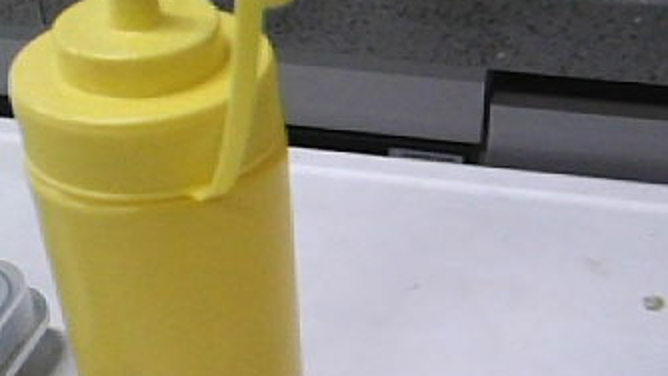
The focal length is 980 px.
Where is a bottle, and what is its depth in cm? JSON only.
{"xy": [149, 111], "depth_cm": 20.7}
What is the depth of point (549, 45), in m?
0.445
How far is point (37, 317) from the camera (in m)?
0.368
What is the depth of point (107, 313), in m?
0.228
